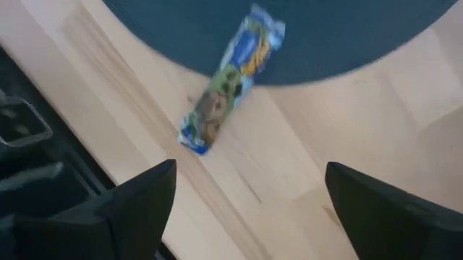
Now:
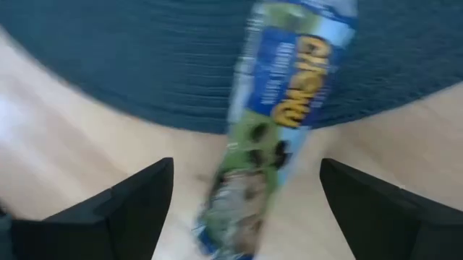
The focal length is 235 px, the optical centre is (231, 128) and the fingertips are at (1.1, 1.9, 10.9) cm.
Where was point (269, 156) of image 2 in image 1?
[232, 89]
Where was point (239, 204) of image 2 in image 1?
[212, 110]
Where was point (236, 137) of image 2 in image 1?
[219, 76]
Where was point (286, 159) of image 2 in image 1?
[239, 94]
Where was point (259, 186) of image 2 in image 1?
[223, 103]
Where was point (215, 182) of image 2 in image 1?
[201, 98]
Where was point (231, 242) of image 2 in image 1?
[200, 131]
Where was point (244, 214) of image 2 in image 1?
[213, 116]
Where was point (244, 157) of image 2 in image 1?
[220, 85]
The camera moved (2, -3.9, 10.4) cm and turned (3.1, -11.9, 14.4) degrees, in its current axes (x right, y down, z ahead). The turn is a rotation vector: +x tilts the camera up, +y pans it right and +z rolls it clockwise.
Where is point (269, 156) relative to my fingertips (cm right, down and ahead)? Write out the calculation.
Match in image 1: (232, 89)
Lens distortion: small
Corrected for the turn = (232, 89) rotated by (-3.1, 11.9, -14.4) degrees = (272, 96)
Disparity in y = 96 - 156 = -60 px
Pixels from centre = 96 - 128 = -32 px
Depth = (focal length * move down - pixels from centre * move ahead) / disparity = (235 * (-3.9) - (-32) * 10.4) / (-60) = (-916.5 - (-332.8)) / (-60) = -583.7 / (-60) = 9.7 cm
Right of the camera = (x - centre x) * depth / focal length = (269 - 231) * 9.7 / 235 = 1.6 cm
Down from the camera = (y - centre y) * depth / focal length = (156 - 128) * 9.7 / 235 = 1.2 cm
Offset = (right, down, depth) - fingertips = (1.6, 1.2, 9.7) - (1.1, 1.9, 10.9) = (0.5, -0.7, -1.2) cm
Would closing now pinch that exact spot? maybe
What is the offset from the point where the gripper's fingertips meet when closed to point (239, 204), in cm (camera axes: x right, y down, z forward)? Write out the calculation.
Match in image 1: (212, 110)
Lens distortion: small
Corrected for the turn = (212, 110) rotated by (-3.1, 11.9, -14.4) degrees = (258, 122)
Disparity in y = 122 - 204 = -82 px
Pixels from centre = 122 - 128 = -6 px
Depth = (focal length * move down - pixels from centre * move ahead) / disparity = (235 * (-3.9) - (-6) * 10.4) / (-82) = (-916.5 - (-62.4)) / (-82) = -854.1 / (-82) = 10.4 cm
Right of the camera = (x - centre x) * depth / focal length = (239 - 231) * 10.4 / 235 = 0.4 cm
Down from the camera = (y - centre y) * depth / focal length = (204 - 128) * 10.4 / 235 = 3.4 cm
Offset = (right, down, depth) - fingertips = (0.4, 3.4, 10.4) - (1.1, 1.9, 10.9) = (-0.7, 1.5, -0.5) cm
Would closing now pinch that exact spot? maybe
